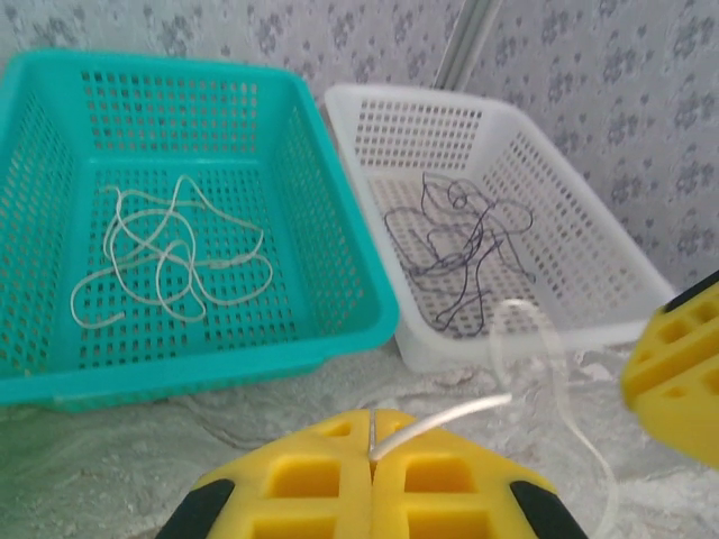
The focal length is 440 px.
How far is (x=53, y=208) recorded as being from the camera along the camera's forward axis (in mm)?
371

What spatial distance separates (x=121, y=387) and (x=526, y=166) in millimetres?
501

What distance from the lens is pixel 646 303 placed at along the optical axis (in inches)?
15.45

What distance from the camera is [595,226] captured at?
1.481ft

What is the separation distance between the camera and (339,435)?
8.0cm

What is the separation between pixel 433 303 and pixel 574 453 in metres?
0.18

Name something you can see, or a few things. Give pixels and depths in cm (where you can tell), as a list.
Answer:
- white basket (562, 236): 48.9 cm
- teal basket (337, 270): 35.7 cm
- thin white cable (449, 416)

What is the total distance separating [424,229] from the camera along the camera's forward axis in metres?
0.52

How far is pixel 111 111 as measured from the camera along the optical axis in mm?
439

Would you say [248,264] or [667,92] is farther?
[667,92]

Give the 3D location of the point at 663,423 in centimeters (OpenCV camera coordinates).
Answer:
(9.7, 5.0, 14.1)

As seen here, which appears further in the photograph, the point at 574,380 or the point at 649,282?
the point at 574,380

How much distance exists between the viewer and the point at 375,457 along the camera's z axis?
0.228 feet

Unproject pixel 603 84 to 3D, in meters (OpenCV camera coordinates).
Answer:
(0.343, -0.266, 0.627)

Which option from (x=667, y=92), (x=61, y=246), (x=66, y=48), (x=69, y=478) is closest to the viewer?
(x=69, y=478)

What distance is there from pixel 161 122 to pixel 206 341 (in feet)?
0.82

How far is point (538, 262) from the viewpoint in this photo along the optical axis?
0.51 m

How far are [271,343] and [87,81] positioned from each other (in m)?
0.31
